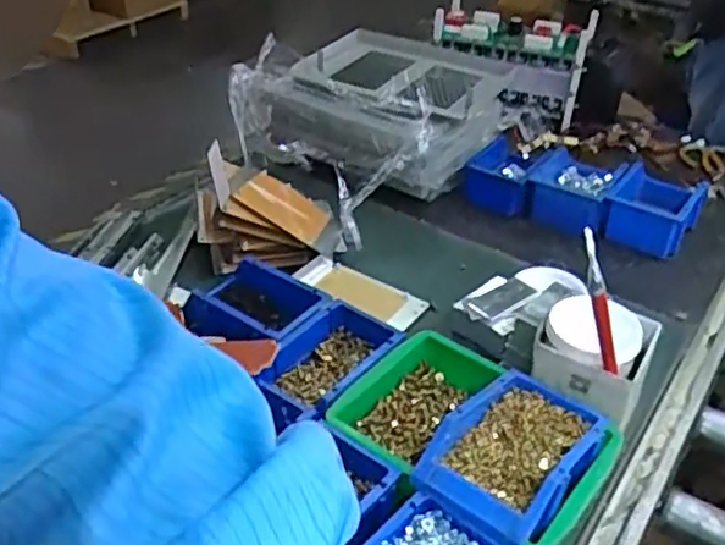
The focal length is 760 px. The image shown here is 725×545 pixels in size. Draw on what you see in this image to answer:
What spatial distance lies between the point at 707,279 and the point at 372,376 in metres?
0.565

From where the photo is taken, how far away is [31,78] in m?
2.233

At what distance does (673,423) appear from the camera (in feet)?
2.780

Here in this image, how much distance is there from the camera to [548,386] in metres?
0.768

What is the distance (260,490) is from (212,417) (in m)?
0.044

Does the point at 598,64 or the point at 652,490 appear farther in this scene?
the point at 598,64

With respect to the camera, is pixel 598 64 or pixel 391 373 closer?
pixel 391 373

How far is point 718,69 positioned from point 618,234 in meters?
0.511

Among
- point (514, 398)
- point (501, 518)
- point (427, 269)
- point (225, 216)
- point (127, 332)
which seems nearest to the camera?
point (127, 332)

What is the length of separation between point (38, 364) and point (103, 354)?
19 mm

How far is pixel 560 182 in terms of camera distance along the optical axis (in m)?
1.154

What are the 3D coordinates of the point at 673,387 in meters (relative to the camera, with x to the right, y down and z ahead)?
(0.360, 0.134, 0.878)

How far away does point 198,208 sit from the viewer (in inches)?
39.37

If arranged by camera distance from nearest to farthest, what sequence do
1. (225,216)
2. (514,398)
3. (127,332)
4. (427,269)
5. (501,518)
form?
(127,332)
(501,518)
(514,398)
(225,216)
(427,269)

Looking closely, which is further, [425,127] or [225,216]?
[425,127]

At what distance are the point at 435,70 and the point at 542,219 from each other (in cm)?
34.3

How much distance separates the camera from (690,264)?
1.088 metres

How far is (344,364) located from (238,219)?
25.1cm

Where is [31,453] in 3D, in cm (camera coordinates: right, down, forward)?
(-9.2, 5.0, 21.0)

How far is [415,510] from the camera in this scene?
2.141ft

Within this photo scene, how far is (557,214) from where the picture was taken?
3.668 feet

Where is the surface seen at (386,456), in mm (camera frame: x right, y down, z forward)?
(22, 170, 700)

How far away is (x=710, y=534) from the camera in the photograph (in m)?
0.763
